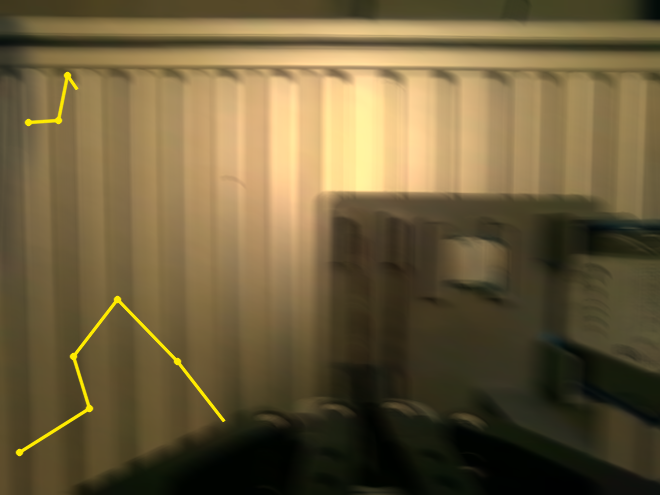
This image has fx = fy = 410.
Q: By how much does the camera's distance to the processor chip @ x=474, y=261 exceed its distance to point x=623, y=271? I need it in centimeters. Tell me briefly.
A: My estimate is 5.6 centimeters.
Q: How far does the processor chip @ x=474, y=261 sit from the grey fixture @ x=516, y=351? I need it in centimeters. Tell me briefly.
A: That's roughly 7.6 centimeters.
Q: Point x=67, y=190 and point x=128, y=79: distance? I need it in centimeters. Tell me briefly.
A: About 9.3 centimeters.
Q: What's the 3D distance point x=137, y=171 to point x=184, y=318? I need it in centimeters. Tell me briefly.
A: My estimate is 11.3 centimeters.
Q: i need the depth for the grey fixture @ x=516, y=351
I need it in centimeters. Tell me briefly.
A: The camera is 29.6 centimeters from the grey fixture @ x=516, y=351.
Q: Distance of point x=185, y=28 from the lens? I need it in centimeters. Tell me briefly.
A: Roughly 28.6 centimeters.
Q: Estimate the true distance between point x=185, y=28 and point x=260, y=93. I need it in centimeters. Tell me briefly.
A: The distance is about 6.9 centimeters.
